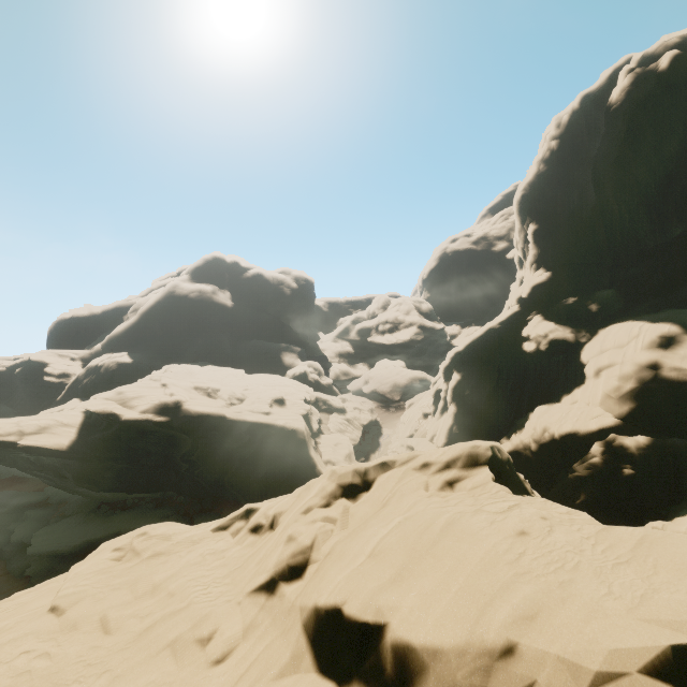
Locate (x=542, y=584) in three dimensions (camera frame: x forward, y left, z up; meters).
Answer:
(6.16, -3.57, -4.32)

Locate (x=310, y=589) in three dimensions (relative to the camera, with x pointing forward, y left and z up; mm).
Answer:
(8883, 847, -6371)

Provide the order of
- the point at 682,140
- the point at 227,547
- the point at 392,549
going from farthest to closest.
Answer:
the point at 682,140, the point at 227,547, the point at 392,549

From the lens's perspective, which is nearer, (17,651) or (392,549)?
(392,549)

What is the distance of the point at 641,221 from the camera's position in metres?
33.1

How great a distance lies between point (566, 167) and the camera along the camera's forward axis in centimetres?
3525

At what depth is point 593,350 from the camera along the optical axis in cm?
2878

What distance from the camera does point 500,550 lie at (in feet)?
23.3

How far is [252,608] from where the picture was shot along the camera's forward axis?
9.74m

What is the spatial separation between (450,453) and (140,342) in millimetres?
71961

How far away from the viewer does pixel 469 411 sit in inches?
1420

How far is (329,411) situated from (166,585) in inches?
1756

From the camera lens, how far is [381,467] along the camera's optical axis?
1270cm

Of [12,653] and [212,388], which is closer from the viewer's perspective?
[12,653]

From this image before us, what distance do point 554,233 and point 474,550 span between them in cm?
3823

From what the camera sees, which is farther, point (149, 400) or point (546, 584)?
point (149, 400)

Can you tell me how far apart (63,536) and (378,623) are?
42.6 metres

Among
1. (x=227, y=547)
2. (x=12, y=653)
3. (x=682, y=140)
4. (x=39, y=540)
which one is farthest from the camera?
(x=39, y=540)

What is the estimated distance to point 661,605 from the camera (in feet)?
17.0

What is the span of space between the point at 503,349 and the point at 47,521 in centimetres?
5716

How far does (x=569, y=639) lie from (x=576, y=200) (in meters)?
41.1

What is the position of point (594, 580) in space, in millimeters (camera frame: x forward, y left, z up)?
(5938, -4333, -4091)

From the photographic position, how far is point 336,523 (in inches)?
435
